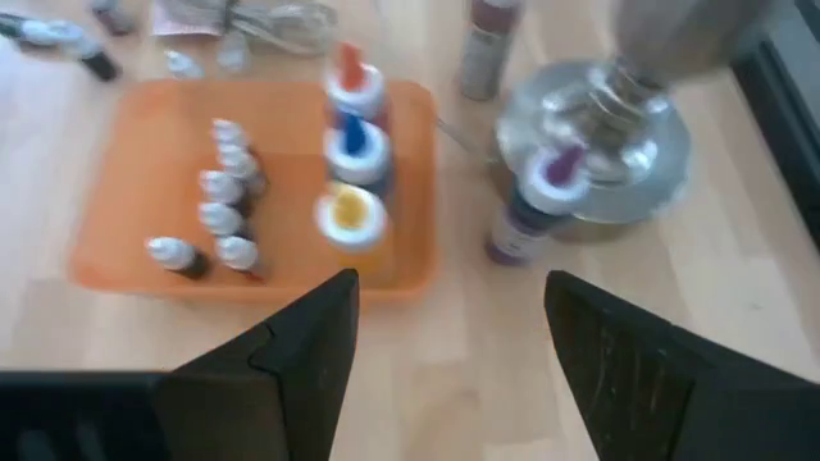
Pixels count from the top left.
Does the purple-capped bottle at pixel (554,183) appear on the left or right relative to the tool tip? Should be right.
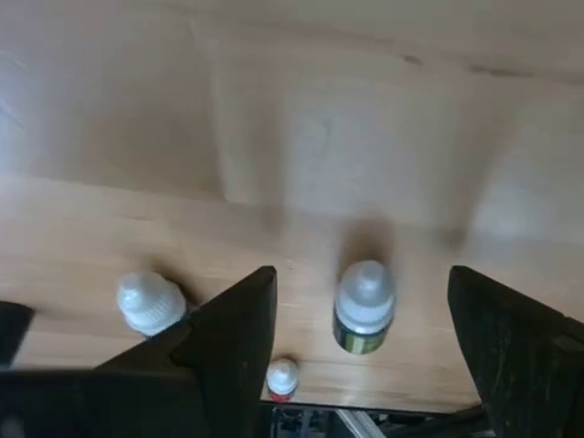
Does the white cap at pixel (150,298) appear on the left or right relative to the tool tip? Should be left.
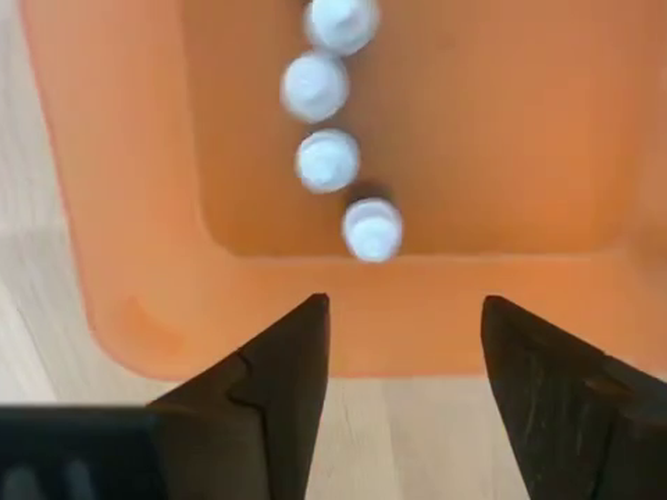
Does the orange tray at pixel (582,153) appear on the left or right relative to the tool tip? Should be right.
